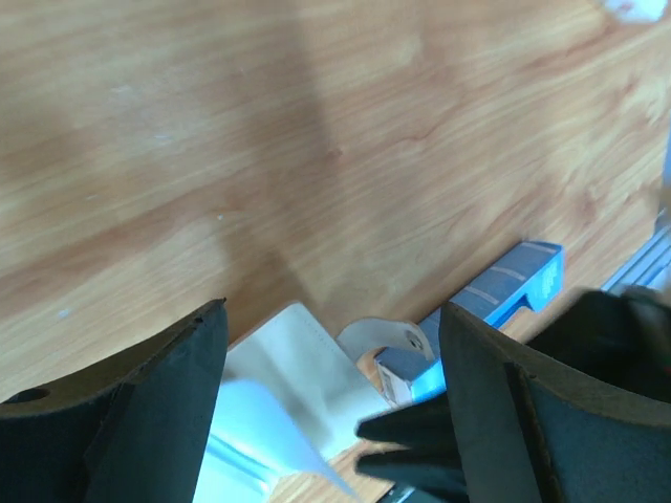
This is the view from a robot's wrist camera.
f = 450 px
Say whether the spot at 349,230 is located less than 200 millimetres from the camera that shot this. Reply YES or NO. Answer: NO
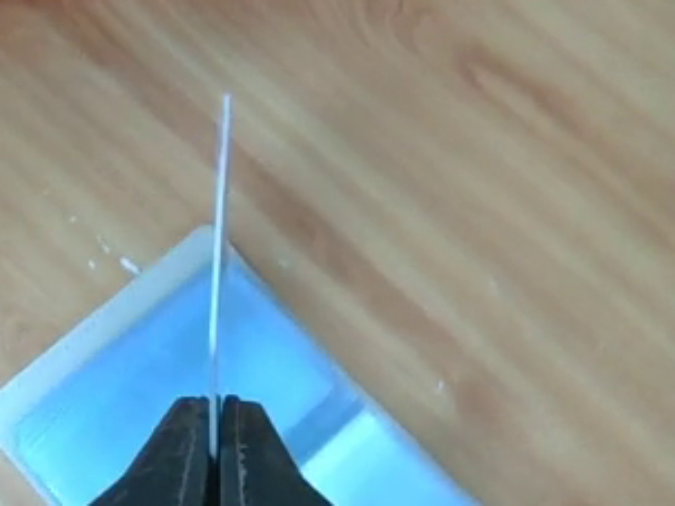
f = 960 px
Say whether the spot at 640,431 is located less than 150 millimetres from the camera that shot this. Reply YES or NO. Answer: NO
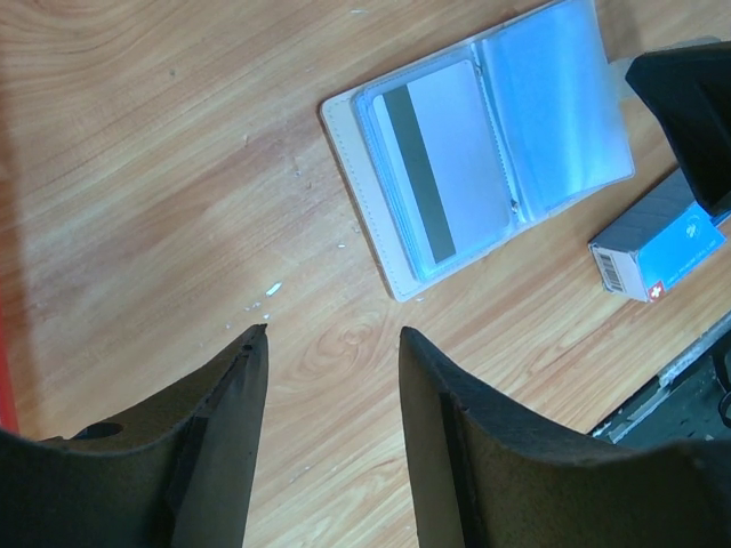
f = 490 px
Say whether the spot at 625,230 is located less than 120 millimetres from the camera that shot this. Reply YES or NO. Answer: NO
